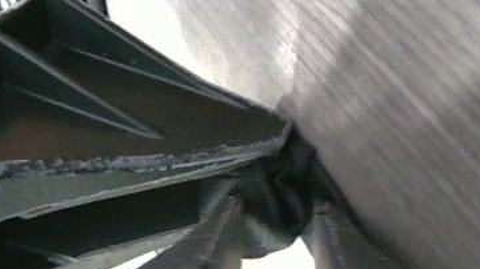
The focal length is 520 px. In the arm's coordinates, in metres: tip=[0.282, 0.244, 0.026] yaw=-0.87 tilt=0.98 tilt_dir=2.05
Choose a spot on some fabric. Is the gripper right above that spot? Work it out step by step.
Fabric: at (471, 9)
Spot straight below the gripper: (277, 210)
Error right in the image: about 0.039 m
Error up in the image: about 0.072 m
Image right, in the arm's axes = (cos(yaw), sin(yaw)) = (cos(-0.87), sin(-0.87)) = (0.645, -0.764)
Image up, in the arm's axes = (-sin(yaw), cos(yaw)) = (0.764, 0.645)
Move = error right * image right + error up * image up = 0.039 * (0.645, -0.764) + 0.072 * (0.764, 0.645) = (0.080, 0.017) m
New position = tip + move = (0.282, 0.244) + (0.080, 0.017) = (0.362, 0.261) m
Length of the move = sqrt(0.080^2 + 0.017^2) = 0.082 m
Lined up (within 0.02 m)? 0.082 >= 0.02, so no
